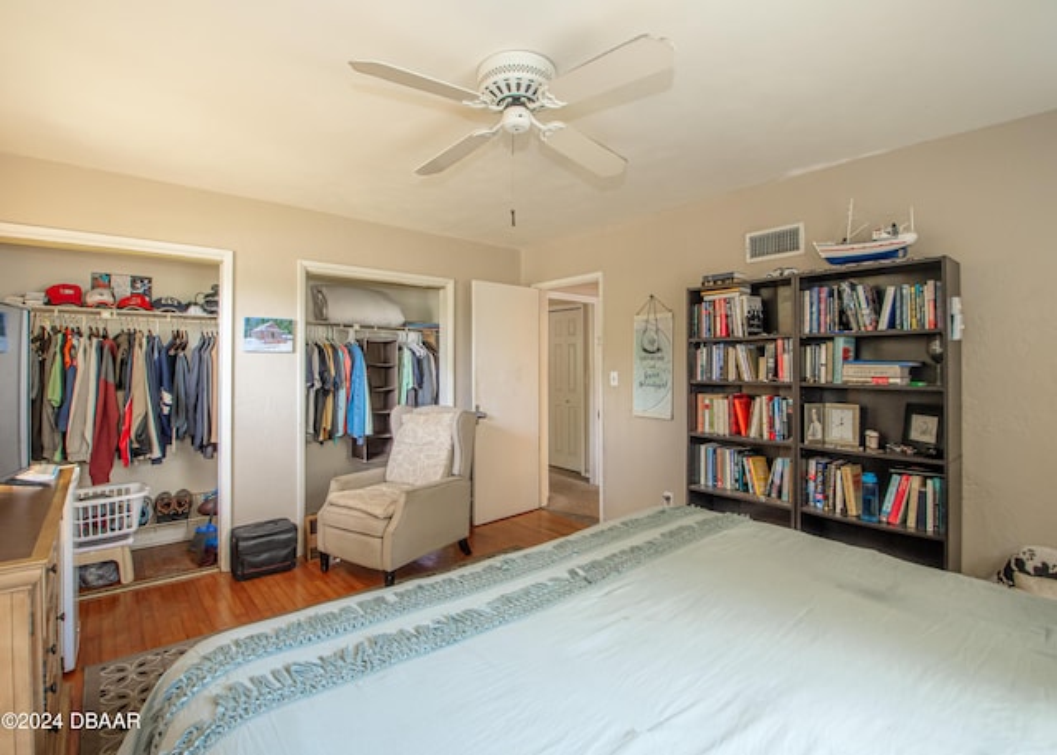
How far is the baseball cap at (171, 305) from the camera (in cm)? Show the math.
Edge pixels: (151, 303), (186, 305)
Actual size: about 24.2 cm
Size in pixels = sqrt((186 - 151)^2 + (305 - 303)^2) = 35 px
Focal length: about 510 px
Depth = focal length * actual size / size in pixels = 510 * 24.2 / 35 = 352.6 cm
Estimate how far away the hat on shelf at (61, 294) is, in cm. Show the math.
Edge pixels: (44, 293), (83, 294)
Actual size: about 24.1 cm
Size in pixels = sqrt((83 - 44)^2 + (294 - 293)^2) = 39 px
Depth = focal length * actual size / size in pixels = 510 * 24.1 / 39 = 315.2 cm
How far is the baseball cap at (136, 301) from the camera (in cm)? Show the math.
Edge pixels: (116, 302), (152, 305)
Actual size: about 24.0 cm
Size in pixels = sqrt((152 - 116)^2 + (305 - 302)^2) = 36 px
Depth = focal length * actual size / size in pixels = 510 * 24.0 / 36 = 340.0 cm
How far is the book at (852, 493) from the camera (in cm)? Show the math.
Edge pixels: (851, 463), (852, 518)
Actual size: about 26.7 cm
Size in pixels = sqrt((852 - 851)^2 + (518 - 463)^2) = 55 px
Depth = focal length * actual size / size in pixels = 510 * 26.7 / 55 = 247.6 cm
